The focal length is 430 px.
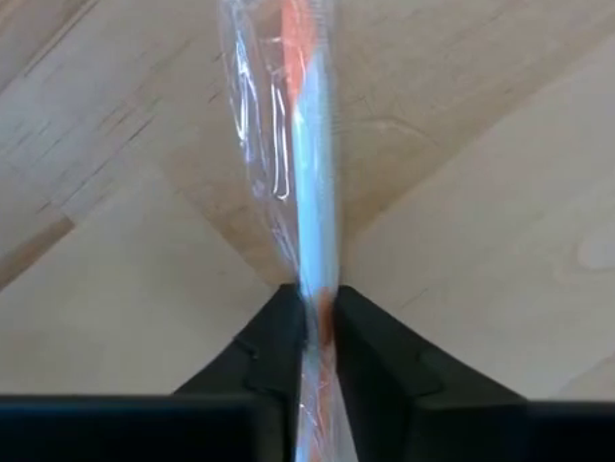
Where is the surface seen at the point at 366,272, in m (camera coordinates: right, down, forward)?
(0.014, 0.010, 0.106)

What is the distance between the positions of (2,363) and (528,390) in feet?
0.467

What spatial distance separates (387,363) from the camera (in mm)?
66

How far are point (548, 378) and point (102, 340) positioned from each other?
0.412 feet

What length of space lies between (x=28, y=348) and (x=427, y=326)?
9.8 centimetres

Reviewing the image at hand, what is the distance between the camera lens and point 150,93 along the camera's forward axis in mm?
81

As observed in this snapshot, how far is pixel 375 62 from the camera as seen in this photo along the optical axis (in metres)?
0.089

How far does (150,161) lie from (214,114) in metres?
0.016

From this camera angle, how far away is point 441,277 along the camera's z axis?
0.112 m

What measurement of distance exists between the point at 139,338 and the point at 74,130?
0.049 metres

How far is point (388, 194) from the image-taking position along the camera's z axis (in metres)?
0.100

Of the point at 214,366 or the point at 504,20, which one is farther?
the point at 504,20

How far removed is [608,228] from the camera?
118mm

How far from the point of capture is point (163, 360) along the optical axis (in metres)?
0.102

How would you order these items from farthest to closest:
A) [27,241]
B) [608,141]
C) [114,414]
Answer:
[608,141]
[27,241]
[114,414]

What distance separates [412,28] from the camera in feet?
0.290

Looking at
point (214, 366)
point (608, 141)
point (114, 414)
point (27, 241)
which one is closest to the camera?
point (114, 414)

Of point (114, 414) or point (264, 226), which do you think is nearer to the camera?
point (114, 414)

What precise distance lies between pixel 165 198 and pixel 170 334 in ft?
0.109

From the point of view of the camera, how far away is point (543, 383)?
0.133m

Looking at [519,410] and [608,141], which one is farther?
[608,141]

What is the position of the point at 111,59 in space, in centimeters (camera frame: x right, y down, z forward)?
(-3.7, -3.2, 7.8)

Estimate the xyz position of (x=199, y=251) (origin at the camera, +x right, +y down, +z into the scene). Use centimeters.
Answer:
(-2.4, 0.4, 9.5)
